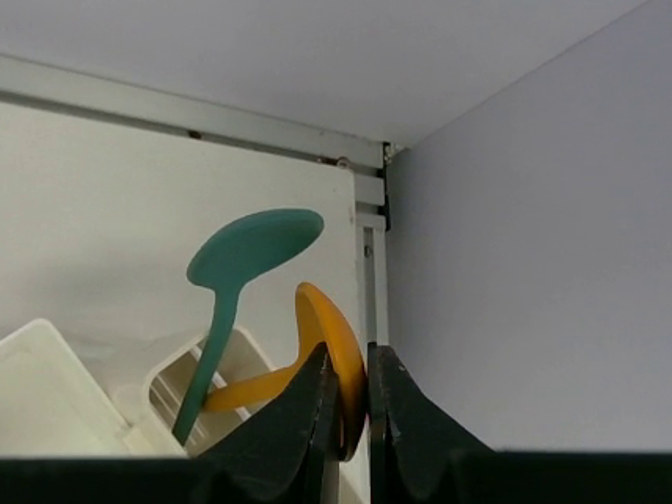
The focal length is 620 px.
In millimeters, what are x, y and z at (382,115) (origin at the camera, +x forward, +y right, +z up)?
(437, 33, 96)

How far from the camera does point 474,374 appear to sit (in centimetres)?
40.0

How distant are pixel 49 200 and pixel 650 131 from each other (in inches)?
12.43

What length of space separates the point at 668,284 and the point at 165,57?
0.297m

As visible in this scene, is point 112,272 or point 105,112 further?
point 105,112

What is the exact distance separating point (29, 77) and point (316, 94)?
0.170 m

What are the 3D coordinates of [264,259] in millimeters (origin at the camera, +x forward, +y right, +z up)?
(187, -21, -2)

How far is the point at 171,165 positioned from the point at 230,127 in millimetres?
58

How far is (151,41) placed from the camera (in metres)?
0.346

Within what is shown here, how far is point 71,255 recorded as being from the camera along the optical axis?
1.099 feet

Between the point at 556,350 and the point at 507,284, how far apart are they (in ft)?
0.179

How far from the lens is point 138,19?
32.7 centimetres

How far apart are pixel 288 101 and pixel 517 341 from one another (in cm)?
21.4

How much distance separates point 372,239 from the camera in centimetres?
46.1

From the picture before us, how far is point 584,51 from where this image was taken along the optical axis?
34.9 centimetres

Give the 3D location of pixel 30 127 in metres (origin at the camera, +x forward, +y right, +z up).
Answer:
(0.339, -0.165, 0.067)

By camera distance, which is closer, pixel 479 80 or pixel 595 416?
pixel 595 416

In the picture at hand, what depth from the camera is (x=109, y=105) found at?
0.372 m

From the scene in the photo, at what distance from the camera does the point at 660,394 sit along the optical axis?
0.291 meters

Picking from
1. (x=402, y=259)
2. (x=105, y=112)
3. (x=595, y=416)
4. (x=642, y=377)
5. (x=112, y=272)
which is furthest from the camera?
(x=402, y=259)

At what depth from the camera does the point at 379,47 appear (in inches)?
14.06

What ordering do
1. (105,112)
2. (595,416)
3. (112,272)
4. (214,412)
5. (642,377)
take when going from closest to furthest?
1. (214,412)
2. (642,377)
3. (595,416)
4. (112,272)
5. (105,112)
